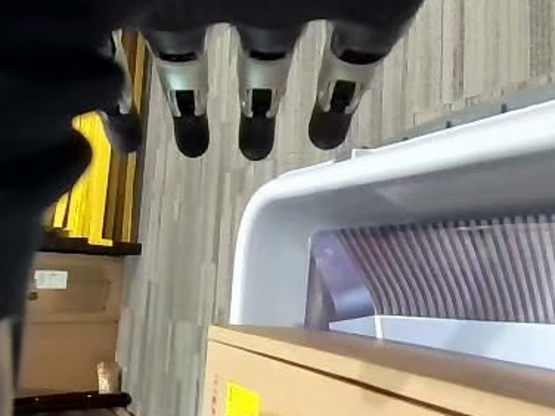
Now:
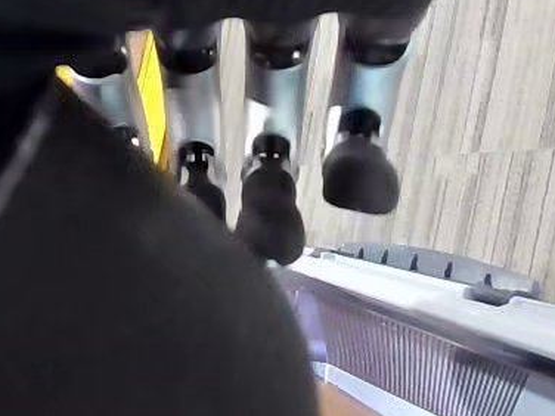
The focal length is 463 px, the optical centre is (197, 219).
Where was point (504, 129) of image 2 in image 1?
[486, 67]
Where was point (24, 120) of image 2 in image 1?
moved
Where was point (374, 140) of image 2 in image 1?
moved
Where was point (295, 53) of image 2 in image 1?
on the gripper
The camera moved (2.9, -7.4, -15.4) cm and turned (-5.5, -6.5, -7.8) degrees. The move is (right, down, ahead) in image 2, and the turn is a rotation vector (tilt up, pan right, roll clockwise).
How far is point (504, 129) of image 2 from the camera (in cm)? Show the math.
Same point in image 1: (486, 67)
Lens distortion: small
With the camera's turn undone = (486, 67) rotated by (5.5, 6.5, 7.8) degrees = (601, 50)
Parallax in x = 601 - 504 = 97 px
Pixels from centre = 601 - 197 = 404 px
Depth = (focal length * move right - pixels from centre * move ahead) / parallax = (463 * 2.9 - 404 * (-15.4)) / 97 = (1342.7 - (-6221.6)) / 97 = 7564.3 / 97 = 78.0 cm
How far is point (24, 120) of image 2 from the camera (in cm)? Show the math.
Same point in image 1: it moved, so can't triangulate
Depth by eye ~ 6.5 cm
